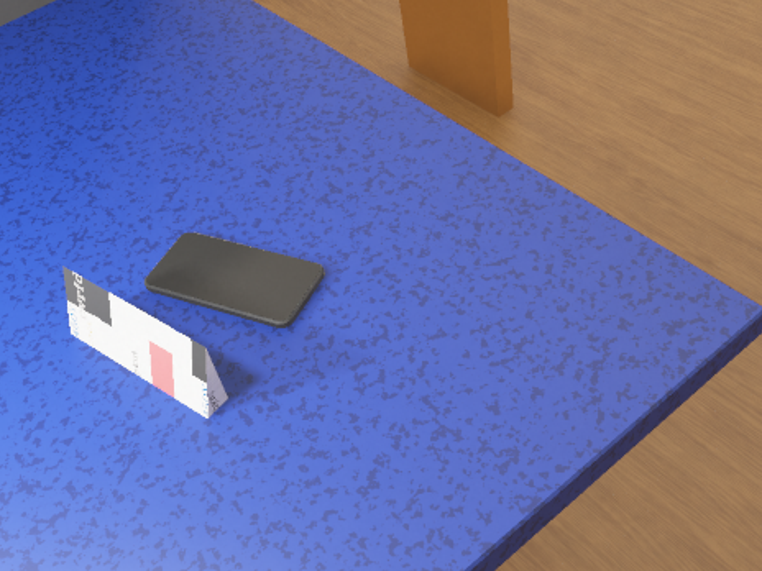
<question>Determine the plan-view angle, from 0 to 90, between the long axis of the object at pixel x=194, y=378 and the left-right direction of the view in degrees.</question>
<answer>38°</answer>
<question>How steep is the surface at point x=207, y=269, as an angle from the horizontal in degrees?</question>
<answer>0°</answer>
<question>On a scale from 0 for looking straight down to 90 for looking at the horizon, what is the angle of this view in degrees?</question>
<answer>44°</answer>
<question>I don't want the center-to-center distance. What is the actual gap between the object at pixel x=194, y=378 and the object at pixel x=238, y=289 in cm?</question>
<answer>4.4cm</answer>
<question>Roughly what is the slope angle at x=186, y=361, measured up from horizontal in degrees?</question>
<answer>70°</answer>
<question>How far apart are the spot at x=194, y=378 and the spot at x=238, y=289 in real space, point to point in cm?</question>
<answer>10.6cm</answer>
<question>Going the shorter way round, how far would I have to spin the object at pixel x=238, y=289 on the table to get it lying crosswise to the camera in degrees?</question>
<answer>26°</answer>
